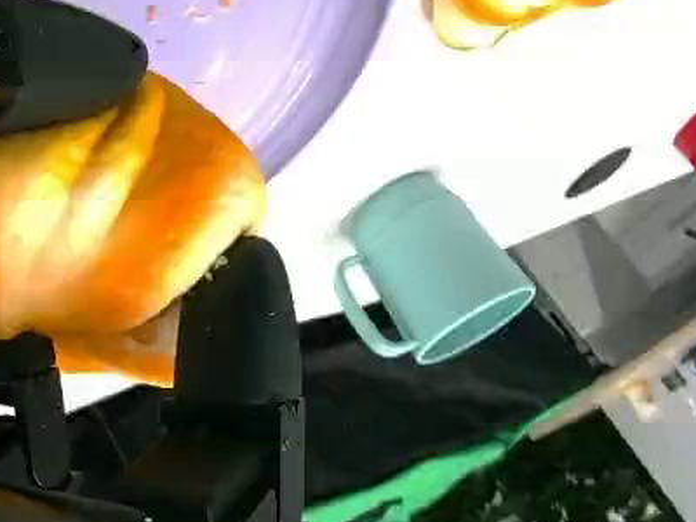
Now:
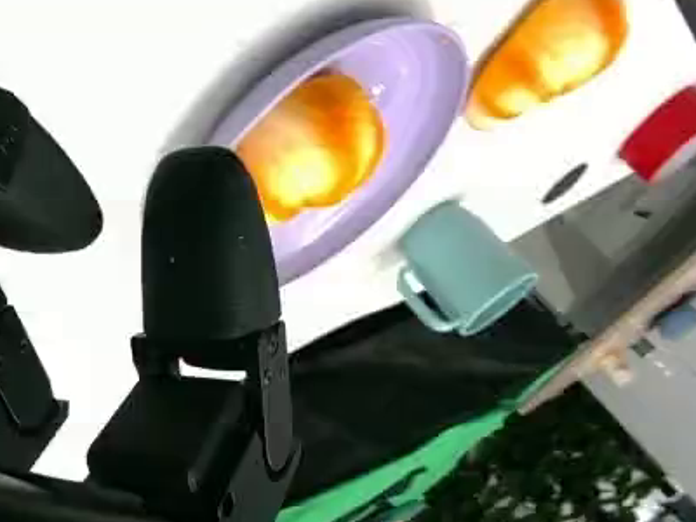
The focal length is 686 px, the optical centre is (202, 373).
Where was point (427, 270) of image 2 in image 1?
[380, 270]
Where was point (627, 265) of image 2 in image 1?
[668, 289]
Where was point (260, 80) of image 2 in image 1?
out of view
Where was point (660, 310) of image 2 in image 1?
out of view
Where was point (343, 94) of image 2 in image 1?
out of view
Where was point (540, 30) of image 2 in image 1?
out of view
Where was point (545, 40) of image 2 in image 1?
out of view
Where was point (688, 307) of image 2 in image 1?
out of view
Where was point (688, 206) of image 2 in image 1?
out of view
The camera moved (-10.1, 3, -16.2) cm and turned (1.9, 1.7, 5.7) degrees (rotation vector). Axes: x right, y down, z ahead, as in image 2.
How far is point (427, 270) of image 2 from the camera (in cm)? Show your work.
Same point in image 1: (380, 270)
Lens distortion: small
With the camera's turn undone = (380, 270) rotated by (-1.9, -1.7, -5.7) degrees = (348, 278)
Parallax in x = 348 − 427 = -79 px
Pixels from centre = 348 − 202 = 146 px
Depth = (focal length × move right − pixels from centre × move ahead) ÷ parallax = (686 × (-10.1) − 146 × (-16.2)) ÷ (-79) = (-6928.6 − (-2365.2)) ÷ (-79) = -4563.4 ÷ (-79) = 57.8 cm
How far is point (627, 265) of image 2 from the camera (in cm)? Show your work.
Same point in image 1: (668, 289)
Lens distortion: too large to triangulate
Depth by eye ≈ 186.7 cm
